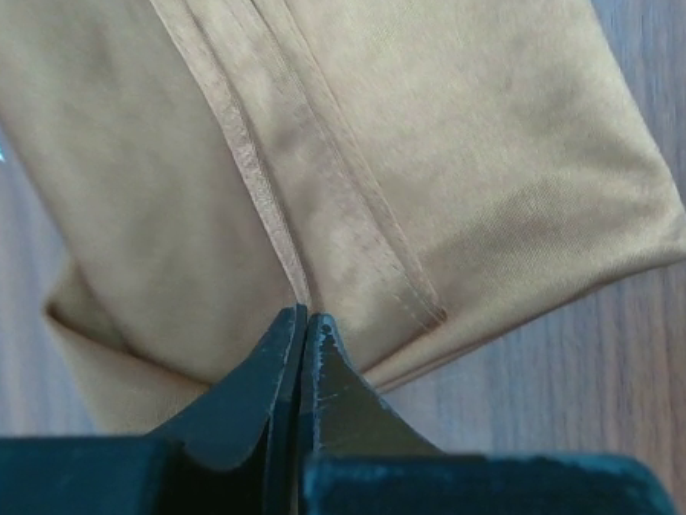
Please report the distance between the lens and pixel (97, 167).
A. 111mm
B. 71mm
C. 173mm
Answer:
C
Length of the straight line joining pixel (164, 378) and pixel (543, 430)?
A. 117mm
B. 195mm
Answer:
A
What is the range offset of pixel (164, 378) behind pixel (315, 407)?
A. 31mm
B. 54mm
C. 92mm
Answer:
C
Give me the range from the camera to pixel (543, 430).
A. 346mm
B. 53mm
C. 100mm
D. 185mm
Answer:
D
